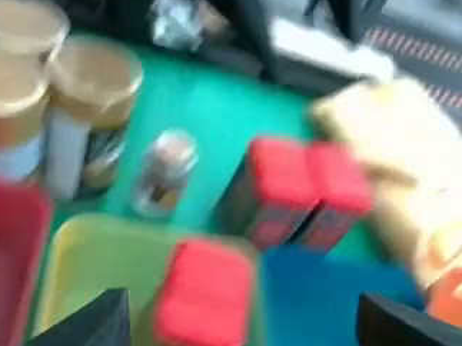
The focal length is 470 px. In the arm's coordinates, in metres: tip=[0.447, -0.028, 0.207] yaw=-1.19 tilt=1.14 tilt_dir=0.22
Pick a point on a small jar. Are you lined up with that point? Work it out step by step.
Small jar: at (166, 163)
Going straight down, the gripper lands: below the image
Error right in the image ≈ 0.004 m
Error up in the image ≈ 0.213 m
Image right, in the arm's axes = (cos(yaw), sin(yaw)) = (cos(-1.19), sin(-1.19)) = (0.372, -0.928)
Image up, in the arm's axes = (-sin(yaw), cos(yaw)) = (0.928, 0.372)
Move = error right × image right + error up × image up = 0.004 × (0.372, -0.928) + 0.213 × (0.928, 0.372) = (0.199, 0.076) m
Target = tip + move = (0.447, -0.028) + (0.199, 0.076) = (0.646, 0.048) m
Distance to move = √(0.199² + 0.076²) = 0.213 m
Lined up (within 0.02 m)? 0.213 ≥ 0.02, so no
